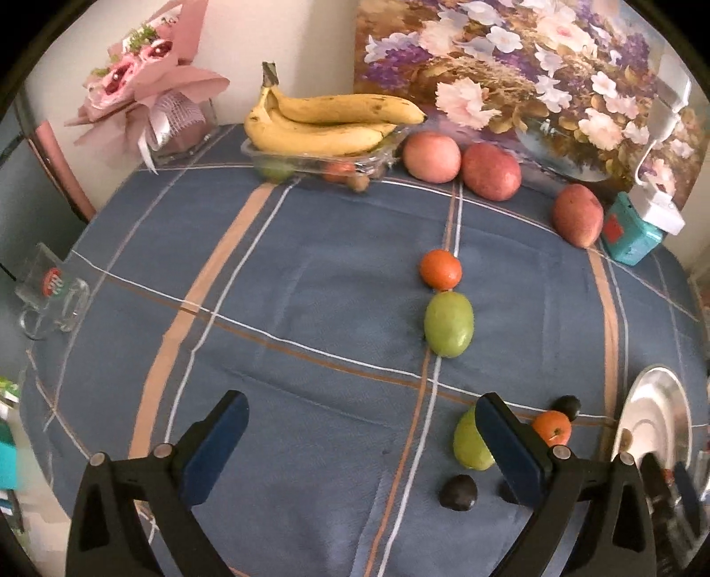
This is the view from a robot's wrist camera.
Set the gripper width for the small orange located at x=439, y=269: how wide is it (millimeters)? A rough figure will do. 37 millimetres
